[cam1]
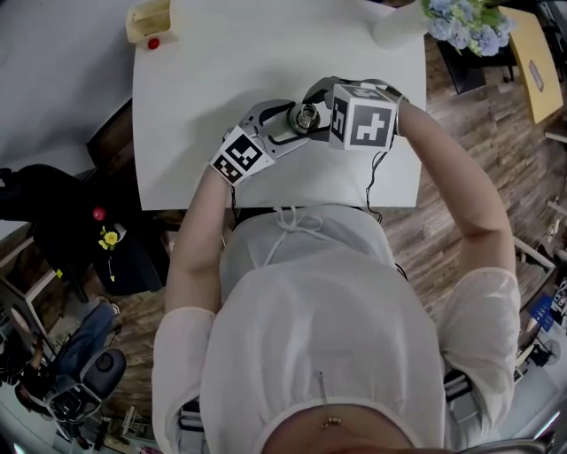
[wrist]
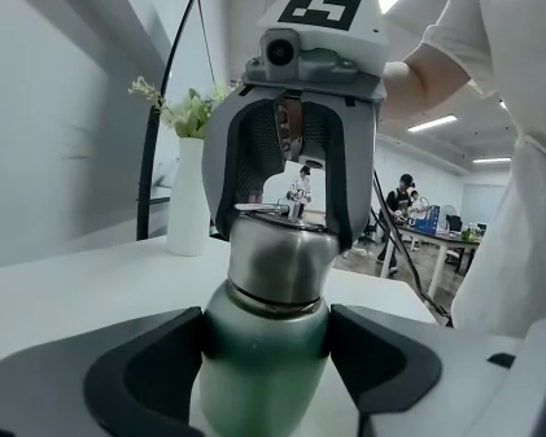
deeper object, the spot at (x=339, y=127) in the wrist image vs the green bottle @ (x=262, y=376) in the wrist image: spot at (x=339, y=127) in the wrist image
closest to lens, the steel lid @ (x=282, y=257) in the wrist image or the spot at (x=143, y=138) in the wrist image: steel lid @ (x=282, y=257) in the wrist image
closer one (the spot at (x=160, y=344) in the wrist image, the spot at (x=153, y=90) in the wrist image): spot at (x=160, y=344) in the wrist image
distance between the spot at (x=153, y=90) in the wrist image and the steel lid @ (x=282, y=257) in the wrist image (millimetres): 420
